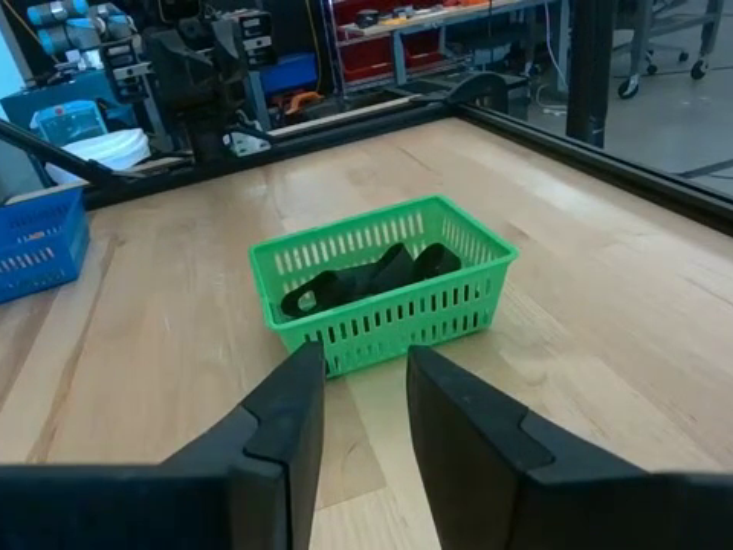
**How far does the spot at pixel <448, 32> lie from the point of view of this shot (centimeters)?**
345.9 centimetres

**I want to know how far the spot at pixel <353, 48> is from the camera. Report lengths in centimeters.**
329.8 centimetres

**In this picture, how far from the camera is the spot at pixel <454, 521> (centimeters)?**
7.9 centimetres

**Depth to the spot at pixel <41, 315>, please. Report lengths in centimeters.**
43.1 centimetres

